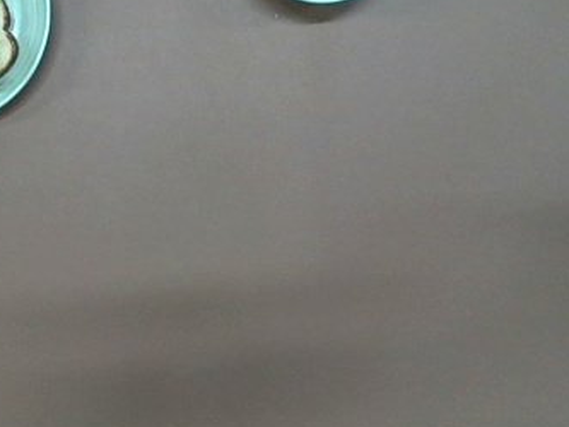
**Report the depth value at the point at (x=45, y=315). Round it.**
Approximately 60 centimeters

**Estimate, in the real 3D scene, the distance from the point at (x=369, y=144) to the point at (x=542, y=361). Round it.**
Approximately 27 centimeters

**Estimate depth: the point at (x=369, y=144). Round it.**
Approximately 63 centimeters

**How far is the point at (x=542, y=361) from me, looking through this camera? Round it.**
Approximately 67 centimeters

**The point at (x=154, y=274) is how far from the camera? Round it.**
Approximately 61 centimeters

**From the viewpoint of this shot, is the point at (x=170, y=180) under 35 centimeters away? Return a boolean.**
False

